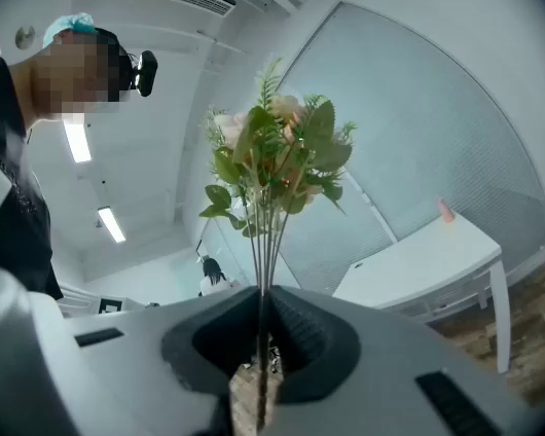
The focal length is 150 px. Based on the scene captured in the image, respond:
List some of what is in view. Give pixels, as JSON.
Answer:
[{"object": "blooms", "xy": [279, 152]}, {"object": "thin stems", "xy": [263, 278]}]

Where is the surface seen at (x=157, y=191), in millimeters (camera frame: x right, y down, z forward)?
(-2396, -532, 2735)

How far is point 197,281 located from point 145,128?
11.667ft

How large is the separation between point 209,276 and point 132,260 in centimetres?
308.0

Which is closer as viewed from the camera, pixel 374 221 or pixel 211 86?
pixel 374 221

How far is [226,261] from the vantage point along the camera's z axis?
107.36 inches

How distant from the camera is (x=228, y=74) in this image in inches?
60.95

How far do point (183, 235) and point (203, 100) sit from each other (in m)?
3.525

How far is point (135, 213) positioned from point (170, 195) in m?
0.918

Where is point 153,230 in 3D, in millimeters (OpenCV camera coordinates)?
(-3264, 393, 3604)

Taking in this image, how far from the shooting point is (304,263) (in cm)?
152.5

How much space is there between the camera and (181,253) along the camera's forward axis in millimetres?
3761

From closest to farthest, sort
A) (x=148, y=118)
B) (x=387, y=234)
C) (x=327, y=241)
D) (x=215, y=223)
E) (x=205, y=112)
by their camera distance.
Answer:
(x=387, y=234), (x=327, y=241), (x=148, y=118), (x=205, y=112), (x=215, y=223)

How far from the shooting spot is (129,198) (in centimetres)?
235.9

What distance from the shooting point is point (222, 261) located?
2863 millimetres

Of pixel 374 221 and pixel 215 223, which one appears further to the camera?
pixel 215 223

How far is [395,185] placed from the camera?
86.4cm

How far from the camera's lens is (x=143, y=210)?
2851 millimetres
